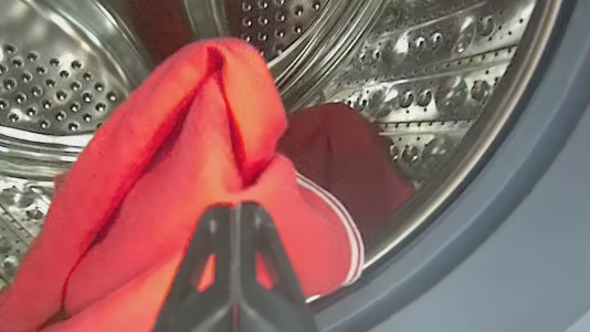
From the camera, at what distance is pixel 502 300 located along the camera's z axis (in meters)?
0.23

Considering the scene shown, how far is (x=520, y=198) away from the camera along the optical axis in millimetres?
242

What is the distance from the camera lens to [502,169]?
0.26 metres

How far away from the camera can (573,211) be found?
0.708 feet

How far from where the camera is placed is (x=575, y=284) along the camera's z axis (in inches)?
8.19

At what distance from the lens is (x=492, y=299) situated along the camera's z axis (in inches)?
9.20

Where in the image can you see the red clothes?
[160,168]

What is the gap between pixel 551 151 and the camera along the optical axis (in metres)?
0.23

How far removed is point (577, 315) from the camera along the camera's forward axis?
0.662 ft
